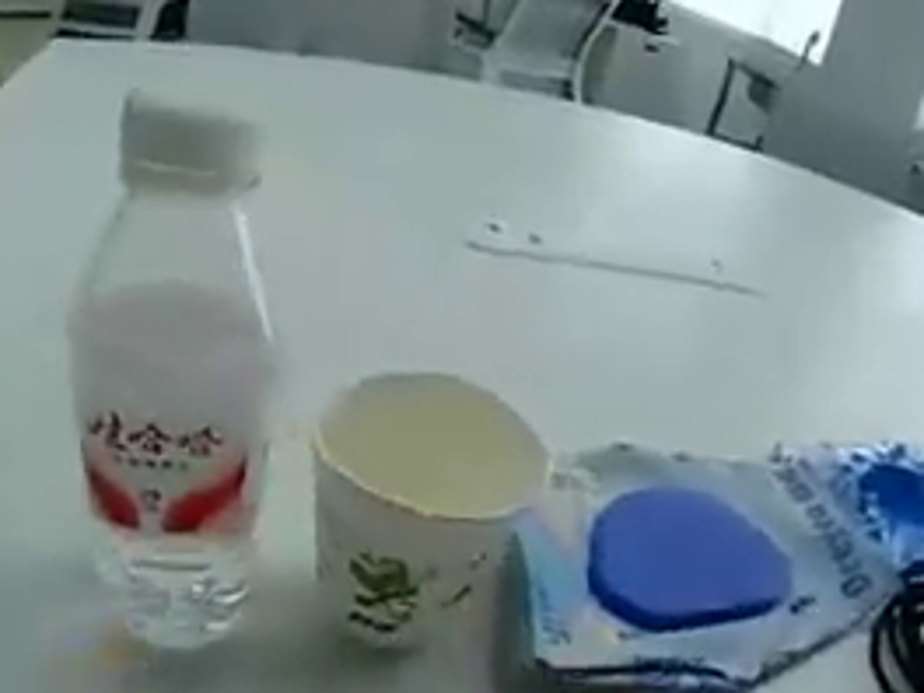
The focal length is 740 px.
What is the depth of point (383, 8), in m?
1.06
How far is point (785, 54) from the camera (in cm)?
295.2
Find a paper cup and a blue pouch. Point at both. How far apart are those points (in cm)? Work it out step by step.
Paper cup: at (428, 463), depth ~ 22.6 cm
Blue pouch: at (848, 516), depth ~ 32.4 cm
Offset in the image plane ~ 22.8 cm
Depth offset = 32.4 - 22.6 = 9.8 cm
Distance = sqrt(offset in the image plane**2 + depth offset**2) = sqrt(22.8**2 + 9.8**2) = 24.8 cm
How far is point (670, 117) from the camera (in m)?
3.29
